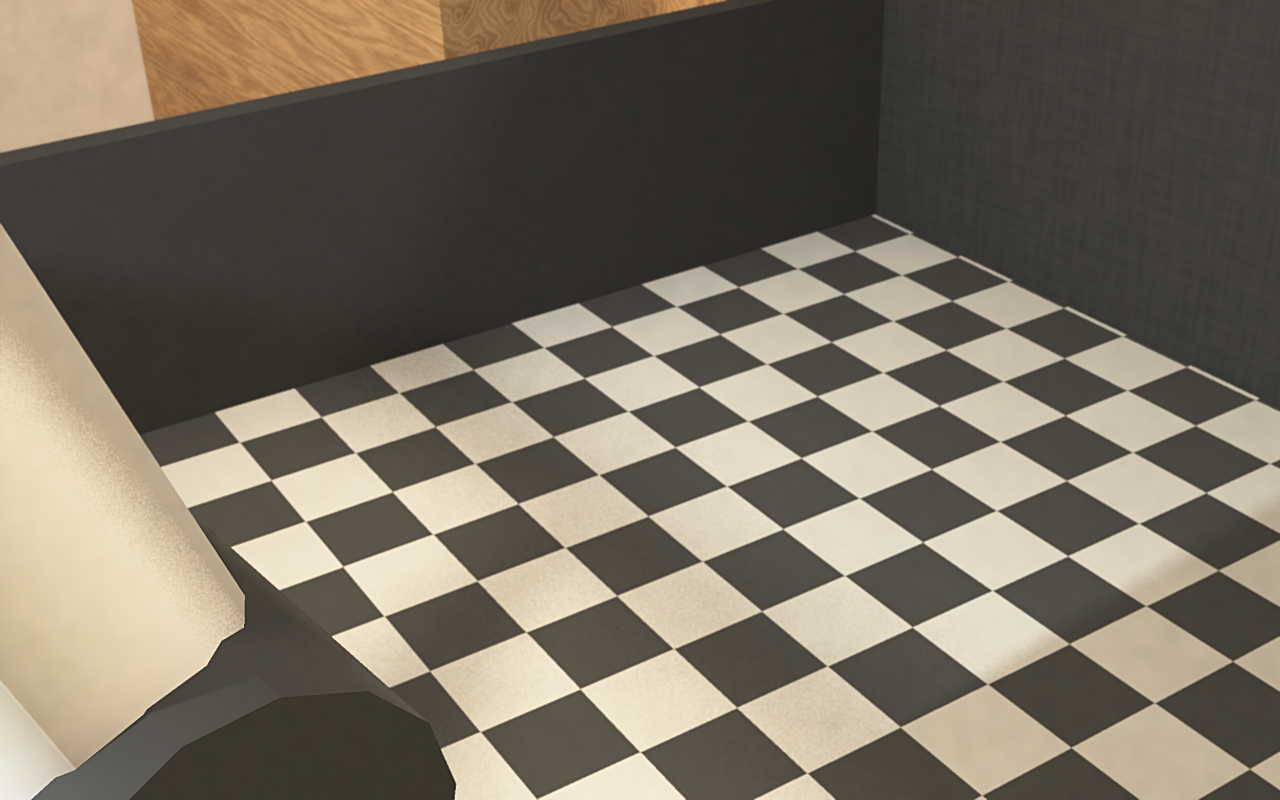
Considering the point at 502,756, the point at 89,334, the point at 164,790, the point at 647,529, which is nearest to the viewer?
the point at 164,790

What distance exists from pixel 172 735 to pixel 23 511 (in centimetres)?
5.6

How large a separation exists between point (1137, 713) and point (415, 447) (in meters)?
0.405

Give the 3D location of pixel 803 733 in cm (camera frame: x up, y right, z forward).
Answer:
(-13.8, 6.8, 65.5)

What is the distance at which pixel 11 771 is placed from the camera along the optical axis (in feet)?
1.029

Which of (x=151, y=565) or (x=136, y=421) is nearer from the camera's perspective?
(x=151, y=565)

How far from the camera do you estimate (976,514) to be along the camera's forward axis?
792 mm

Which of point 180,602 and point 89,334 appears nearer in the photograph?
point 180,602

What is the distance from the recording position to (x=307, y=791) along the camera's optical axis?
1.098 ft

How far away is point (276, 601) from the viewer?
0.373m

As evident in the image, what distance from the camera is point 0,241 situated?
290 mm

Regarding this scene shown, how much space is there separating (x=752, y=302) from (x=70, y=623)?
0.743 m

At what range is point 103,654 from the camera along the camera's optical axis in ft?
1.009

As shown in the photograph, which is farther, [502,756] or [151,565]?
[502,756]

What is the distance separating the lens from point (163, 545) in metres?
0.321

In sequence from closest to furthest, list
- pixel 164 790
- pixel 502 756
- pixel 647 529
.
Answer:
pixel 164 790 → pixel 502 756 → pixel 647 529

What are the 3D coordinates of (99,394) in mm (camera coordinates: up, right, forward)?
(1, -106, 312)

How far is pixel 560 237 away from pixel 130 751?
0.703m

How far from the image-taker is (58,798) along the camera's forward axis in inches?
12.35

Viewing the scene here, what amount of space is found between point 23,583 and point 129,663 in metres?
0.031

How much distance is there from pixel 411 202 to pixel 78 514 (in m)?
0.644

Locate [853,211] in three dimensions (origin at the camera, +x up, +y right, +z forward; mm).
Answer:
(133, 151, 1120)

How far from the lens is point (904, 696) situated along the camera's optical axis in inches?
26.51
